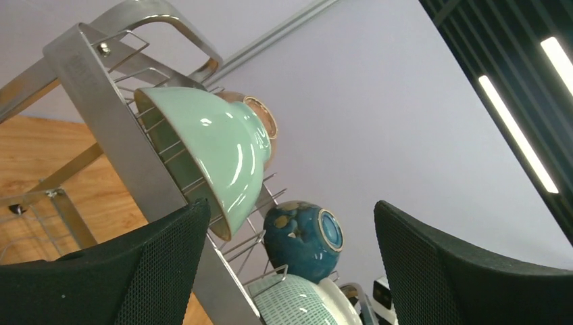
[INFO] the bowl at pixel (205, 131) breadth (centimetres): 7.1
